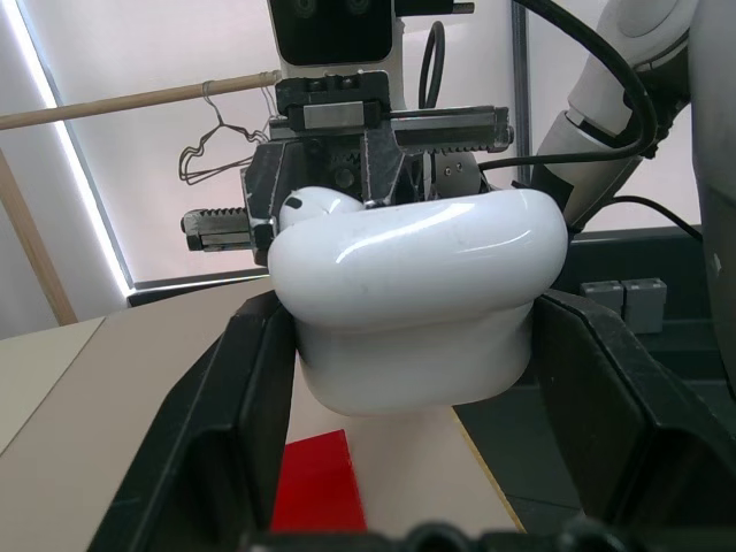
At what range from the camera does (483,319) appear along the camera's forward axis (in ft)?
0.287

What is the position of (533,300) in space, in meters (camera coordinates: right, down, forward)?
(0.030, 0.004, 0.083)

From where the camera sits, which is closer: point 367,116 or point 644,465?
point 644,465

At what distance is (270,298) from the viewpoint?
0.092 meters

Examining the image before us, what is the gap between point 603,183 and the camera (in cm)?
31.4

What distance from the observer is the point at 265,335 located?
0.256ft

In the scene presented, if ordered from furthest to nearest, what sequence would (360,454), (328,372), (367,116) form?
(360,454), (367,116), (328,372)

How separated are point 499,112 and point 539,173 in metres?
0.219

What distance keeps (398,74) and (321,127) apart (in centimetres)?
3.8

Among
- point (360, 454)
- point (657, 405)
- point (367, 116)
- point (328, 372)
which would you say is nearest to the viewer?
point (657, 405)

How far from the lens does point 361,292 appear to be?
0.074 m

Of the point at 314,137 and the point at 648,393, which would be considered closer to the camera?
the point at 648,393

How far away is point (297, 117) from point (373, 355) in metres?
0.089

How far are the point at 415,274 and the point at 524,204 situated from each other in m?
0.023

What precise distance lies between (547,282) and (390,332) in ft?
0.099

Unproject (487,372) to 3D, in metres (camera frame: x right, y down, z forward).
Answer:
(0.024, 0.019, 0.092)

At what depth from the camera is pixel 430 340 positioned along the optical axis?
89 millimetres

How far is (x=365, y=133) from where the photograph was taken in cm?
13.6

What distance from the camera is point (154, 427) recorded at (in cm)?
6.3

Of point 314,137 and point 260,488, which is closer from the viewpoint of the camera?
point 260,488

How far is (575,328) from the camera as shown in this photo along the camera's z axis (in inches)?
3.02

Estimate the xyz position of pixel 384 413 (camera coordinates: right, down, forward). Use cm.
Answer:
(0.4, 2.9, 9.8)
